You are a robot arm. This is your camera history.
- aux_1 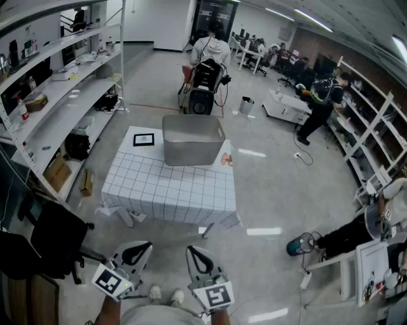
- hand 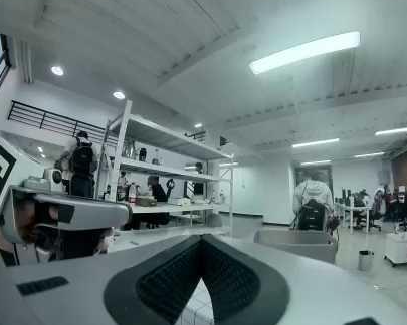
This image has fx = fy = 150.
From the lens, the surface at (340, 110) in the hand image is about 2.5m away.
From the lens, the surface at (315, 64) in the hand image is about 1.7m away.
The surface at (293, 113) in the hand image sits 2.7m from the camera.
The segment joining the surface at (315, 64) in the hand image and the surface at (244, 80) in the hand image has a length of 1.1m.
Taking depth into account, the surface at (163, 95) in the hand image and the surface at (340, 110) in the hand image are 3.7m apart.
